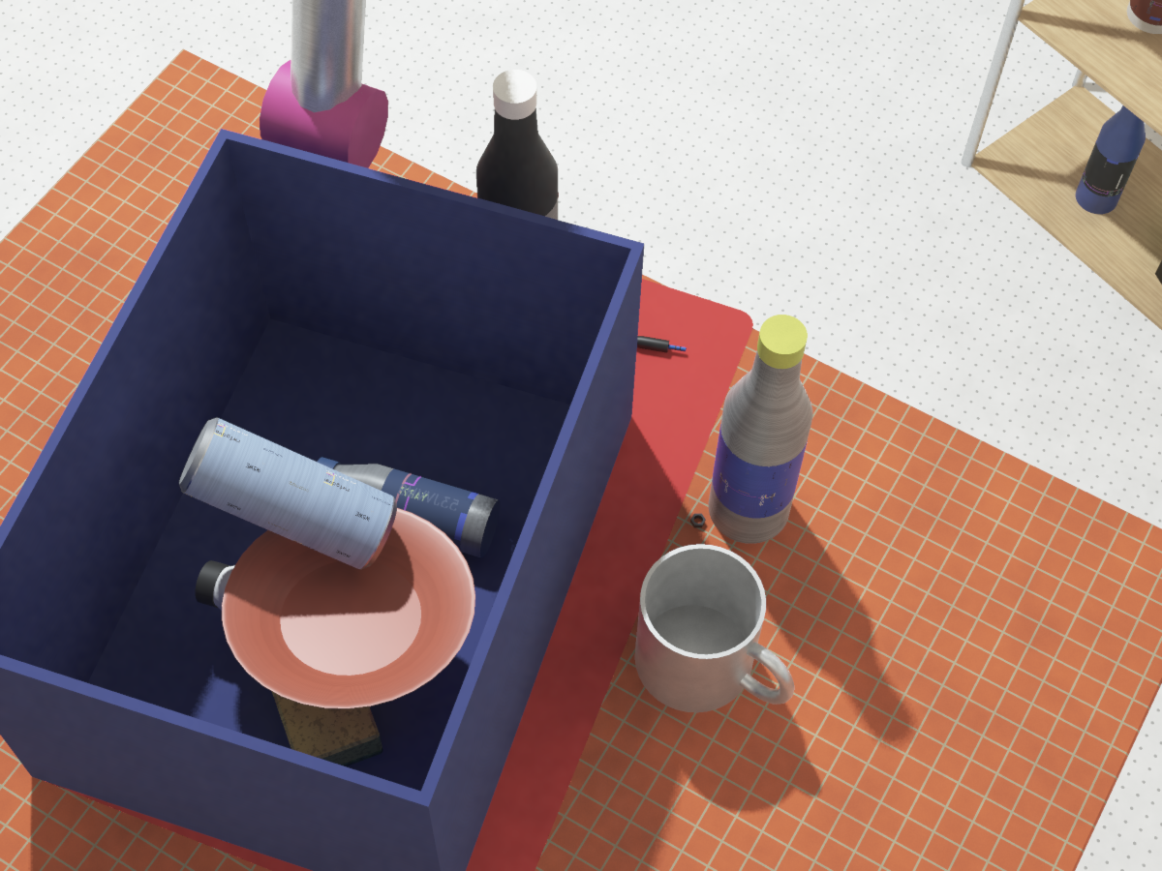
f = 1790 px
How far is the plate at (349, 615) from where the picture was taken (cm)? Write numbers in words.
one hundred seventeen centimetres

Which is more close to camera, point (644, 605) or the plug at (657, 345)?
point (644, 605)

Is the camera more than 53 centimetres away from point (33, 647)?
yep

Report the point-to-point distance between the plug at (657, 345) and the plate at (349, 615). (in cm) Write numbers in words.
thirty-five centimetres

Tell me the distance from the viewpoint to the mug at (704, 620). (in cm) Write numbers in words.
one hundred twenty-seven centimetres

What depth would a depth sensor at the camera report for point (330, 498) (cm)? Write numbers in words.
one hundred fifteen centimetres

What's the depth to the can at (289, 494) (cm)? Write numbers in words.
one hundred fourteen centimetres

